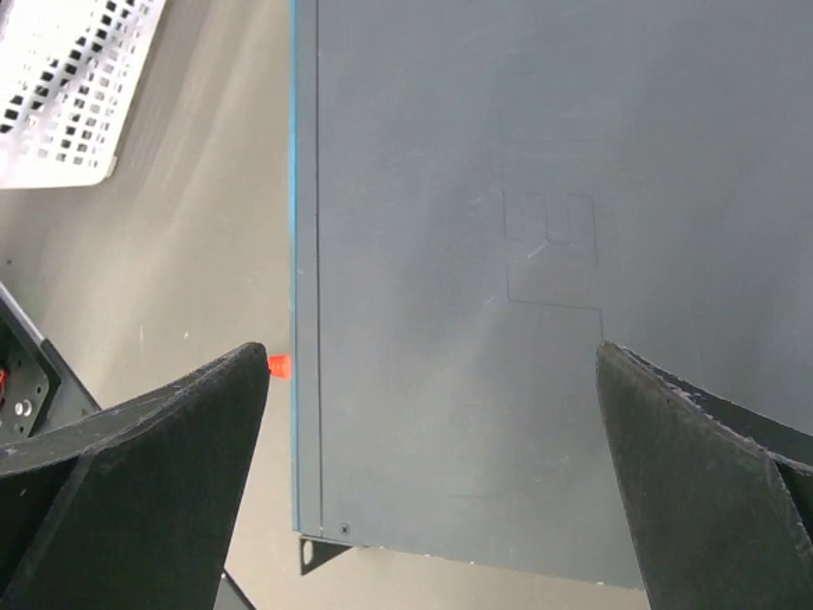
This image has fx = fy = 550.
To line the gripper up with the white basket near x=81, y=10, it needs to move 241mm left.
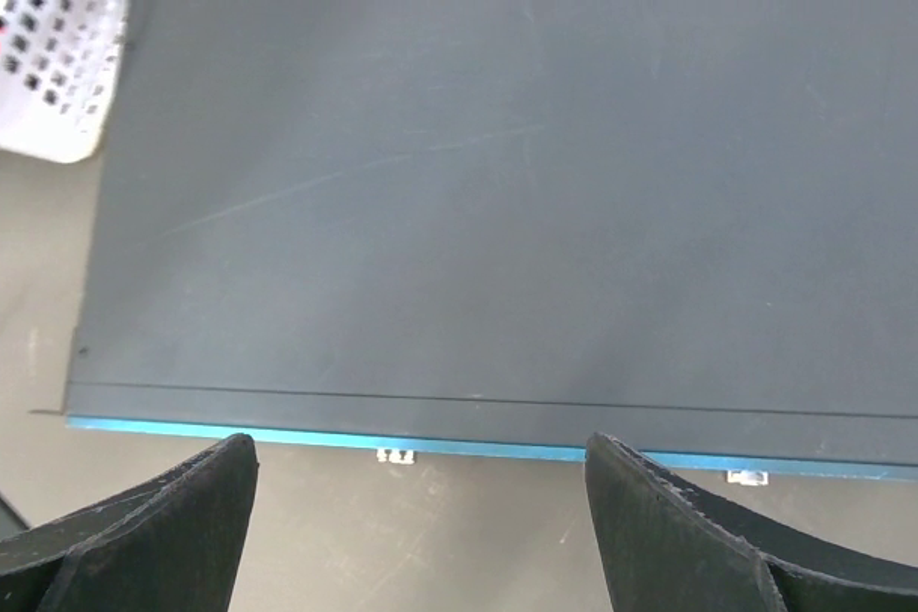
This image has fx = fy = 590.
To line the gripper up with the white basket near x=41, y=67, it needs to move 183mm left.
